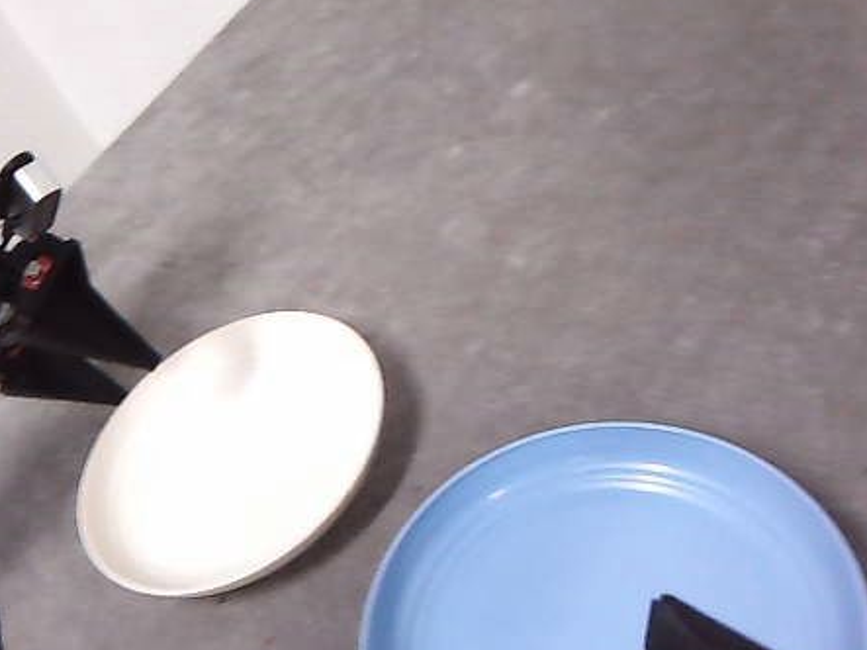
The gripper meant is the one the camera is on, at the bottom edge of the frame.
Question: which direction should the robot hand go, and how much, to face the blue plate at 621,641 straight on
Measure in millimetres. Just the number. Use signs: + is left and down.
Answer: (-123, 149)

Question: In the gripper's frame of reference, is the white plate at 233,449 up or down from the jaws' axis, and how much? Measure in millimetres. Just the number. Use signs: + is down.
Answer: 142

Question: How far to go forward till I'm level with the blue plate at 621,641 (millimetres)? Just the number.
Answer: 205

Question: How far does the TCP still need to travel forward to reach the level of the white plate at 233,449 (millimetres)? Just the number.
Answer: 389

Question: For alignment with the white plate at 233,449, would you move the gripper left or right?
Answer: left

